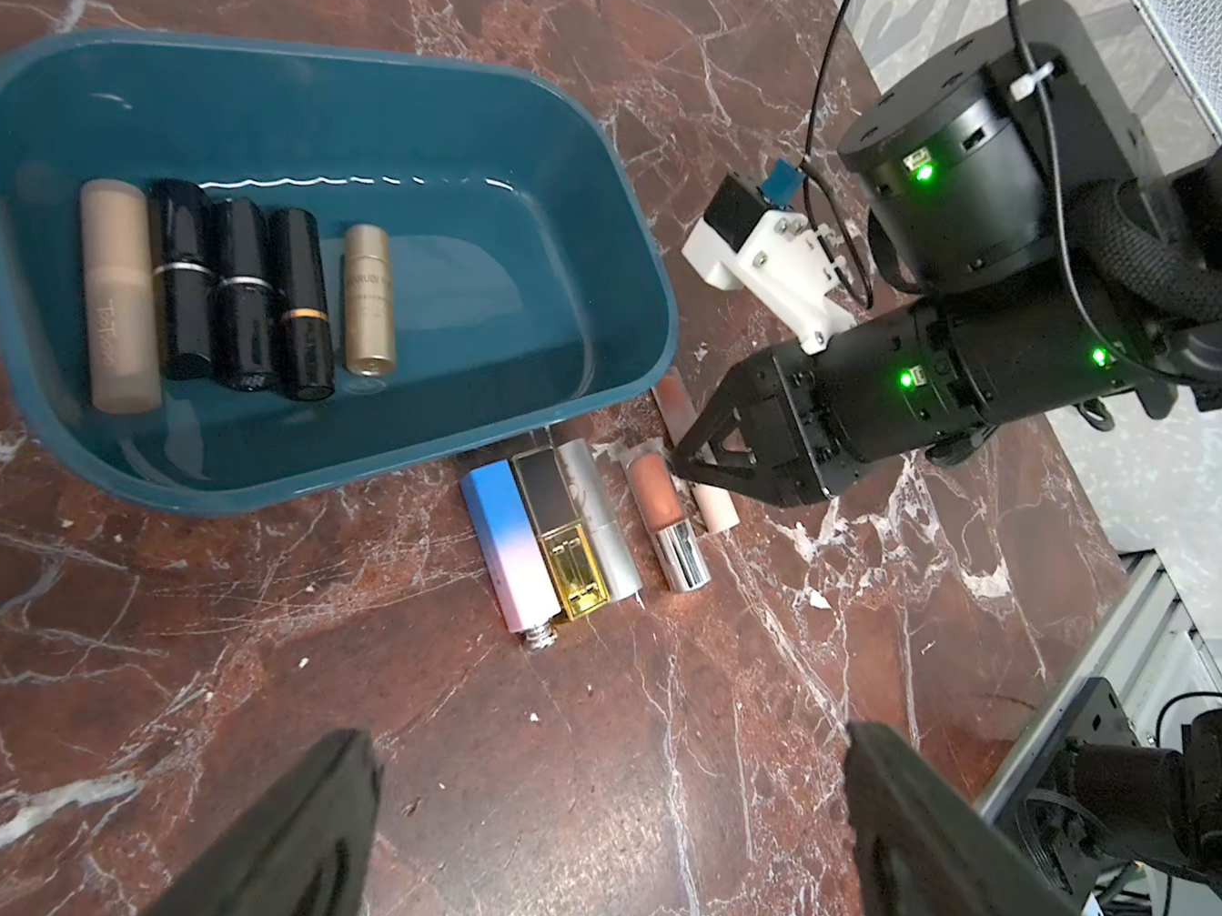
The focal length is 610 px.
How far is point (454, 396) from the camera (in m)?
0.298
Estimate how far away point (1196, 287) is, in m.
0.172
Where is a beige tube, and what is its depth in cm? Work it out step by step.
Location: (111, 204)
Edges: (112, 180), (127, 414)
Apparent size = sqrt((127 - 112)^2 + (414 - 180)^2) = 234 px
Actual size: about 8.7 cm
Distance from the camera = focal length * actual size / apparent size = 610 * 8.7 / 234 = 22.7 cm
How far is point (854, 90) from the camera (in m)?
0.637
